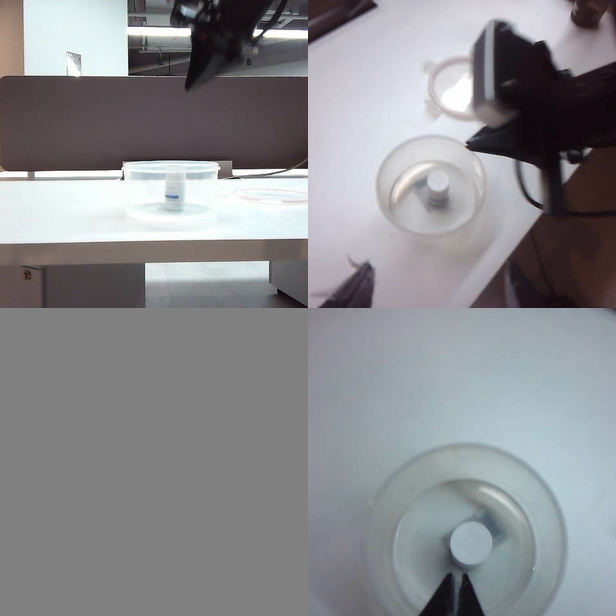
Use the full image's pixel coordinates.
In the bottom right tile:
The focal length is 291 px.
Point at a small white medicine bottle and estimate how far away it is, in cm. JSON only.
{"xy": [471, 543], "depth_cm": 22.0}
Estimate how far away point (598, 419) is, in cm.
35.7
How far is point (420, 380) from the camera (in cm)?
36.9
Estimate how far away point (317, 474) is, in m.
0.309
